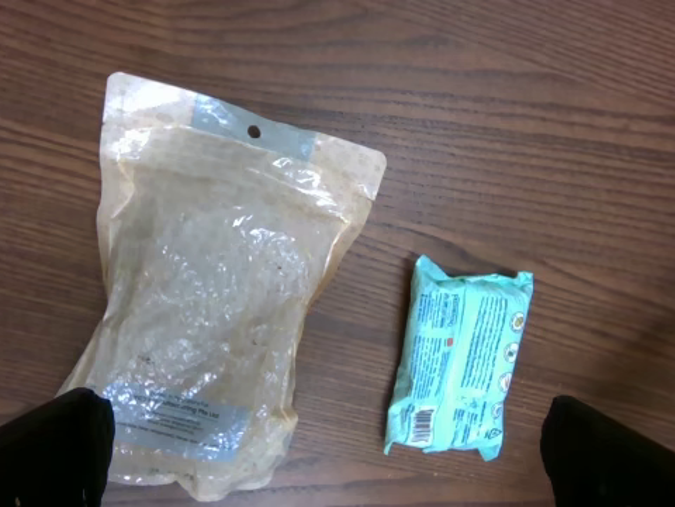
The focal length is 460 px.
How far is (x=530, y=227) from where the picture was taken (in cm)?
31.0

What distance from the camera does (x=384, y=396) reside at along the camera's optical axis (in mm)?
302

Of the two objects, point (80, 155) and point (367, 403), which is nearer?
point (80, 155)

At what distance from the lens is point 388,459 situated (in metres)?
0.306

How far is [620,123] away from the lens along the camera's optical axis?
31.6 centimetres

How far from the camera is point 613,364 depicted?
0.329 metres

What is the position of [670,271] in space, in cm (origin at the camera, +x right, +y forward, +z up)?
(23.7, 33.0, -1.3)

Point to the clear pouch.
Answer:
(214, 304)

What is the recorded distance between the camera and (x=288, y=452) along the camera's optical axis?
0.295m

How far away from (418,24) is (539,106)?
0.316 feet

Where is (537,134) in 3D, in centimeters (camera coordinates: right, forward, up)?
(13.3, 30.6, 7.9)

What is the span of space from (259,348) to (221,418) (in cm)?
4.4

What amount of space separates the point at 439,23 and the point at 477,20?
0.084 ft

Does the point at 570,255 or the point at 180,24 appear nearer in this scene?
the point at 180,24

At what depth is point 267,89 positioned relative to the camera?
276 millimetres

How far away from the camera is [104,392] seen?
236 mm

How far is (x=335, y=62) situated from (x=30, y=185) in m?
0.194

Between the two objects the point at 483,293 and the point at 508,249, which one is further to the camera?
the point at 508,249
